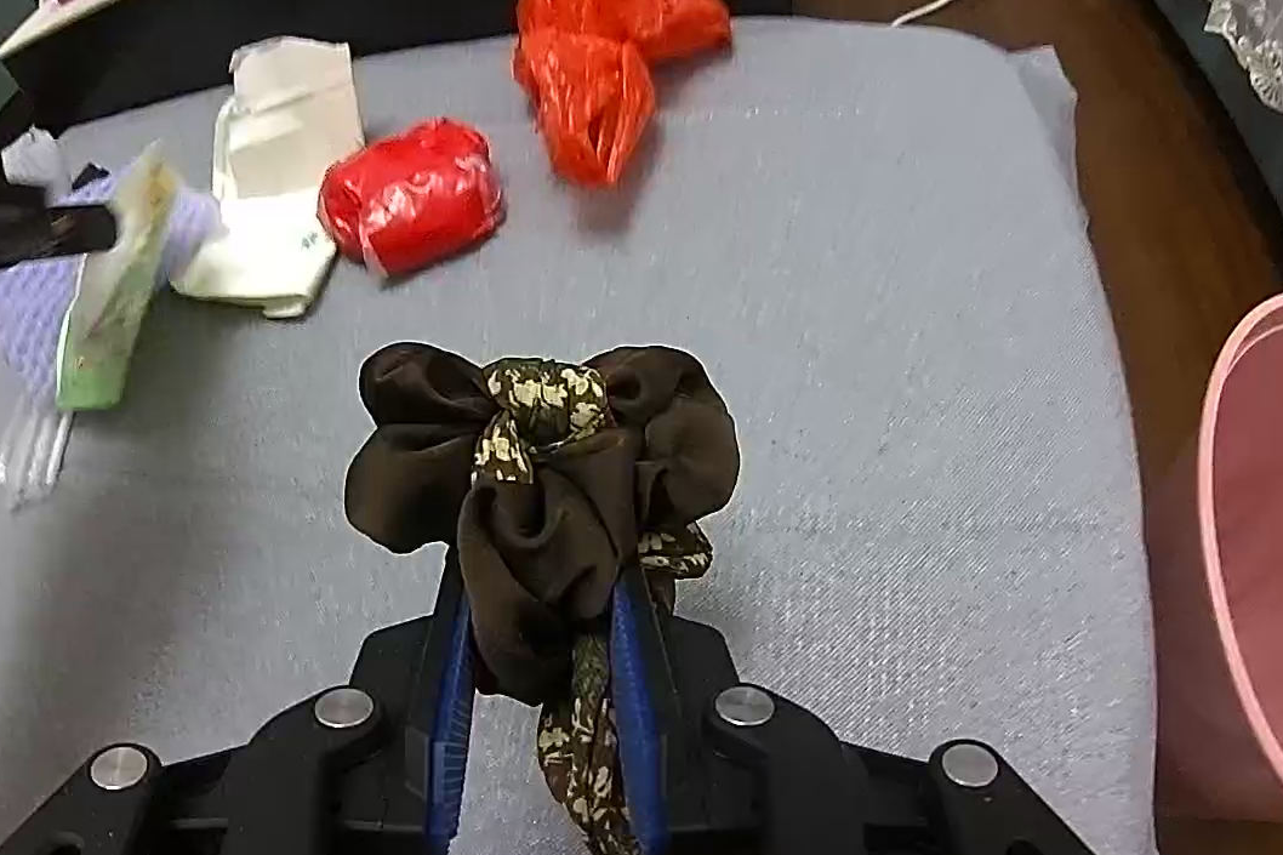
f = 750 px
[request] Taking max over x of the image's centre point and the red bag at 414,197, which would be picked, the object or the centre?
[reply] the centre
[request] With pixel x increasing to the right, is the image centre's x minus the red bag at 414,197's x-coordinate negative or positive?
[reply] positive
